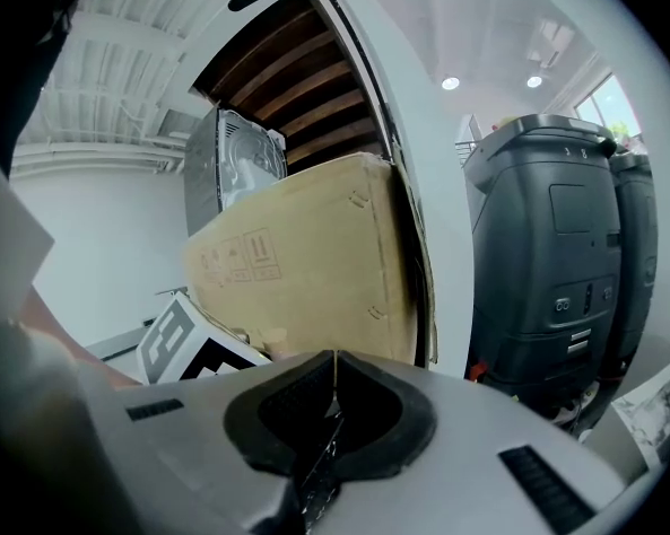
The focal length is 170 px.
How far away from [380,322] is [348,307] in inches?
1.58

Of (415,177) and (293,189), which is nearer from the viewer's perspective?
(293,189)

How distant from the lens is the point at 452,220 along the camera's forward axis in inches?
11.30

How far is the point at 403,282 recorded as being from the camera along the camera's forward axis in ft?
0.626

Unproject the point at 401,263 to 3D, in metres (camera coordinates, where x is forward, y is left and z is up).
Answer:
(0.184, -0.075, 0.004)

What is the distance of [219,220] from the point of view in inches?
9.29

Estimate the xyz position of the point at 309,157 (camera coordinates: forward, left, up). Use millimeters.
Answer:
(1638, 282, 1191)

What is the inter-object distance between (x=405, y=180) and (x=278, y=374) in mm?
171

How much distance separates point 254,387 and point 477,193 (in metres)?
0.664

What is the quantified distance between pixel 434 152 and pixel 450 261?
0.727 feet

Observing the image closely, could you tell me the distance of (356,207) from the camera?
155 mm

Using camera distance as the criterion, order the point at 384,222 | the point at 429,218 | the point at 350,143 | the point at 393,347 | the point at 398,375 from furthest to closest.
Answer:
the point at 350,143 → the point at 429,218 → the point at 393,347 → the point at 384,222 → the point at 398,375

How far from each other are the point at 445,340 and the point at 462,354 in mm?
65

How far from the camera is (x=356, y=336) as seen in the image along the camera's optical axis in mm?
204

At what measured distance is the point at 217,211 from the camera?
0.705 meters

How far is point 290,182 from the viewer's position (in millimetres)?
169

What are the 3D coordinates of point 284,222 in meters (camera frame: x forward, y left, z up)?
(0.188, 0.058, 0.051)

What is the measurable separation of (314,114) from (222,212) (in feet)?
5.398

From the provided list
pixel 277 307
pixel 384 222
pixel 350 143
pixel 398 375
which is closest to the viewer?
pixel 398 375

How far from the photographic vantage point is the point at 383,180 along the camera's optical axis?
15.4 cm

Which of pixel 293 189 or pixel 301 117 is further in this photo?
pixel 301 117

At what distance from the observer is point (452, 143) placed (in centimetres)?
25.4

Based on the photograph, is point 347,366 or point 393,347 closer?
point 347,366
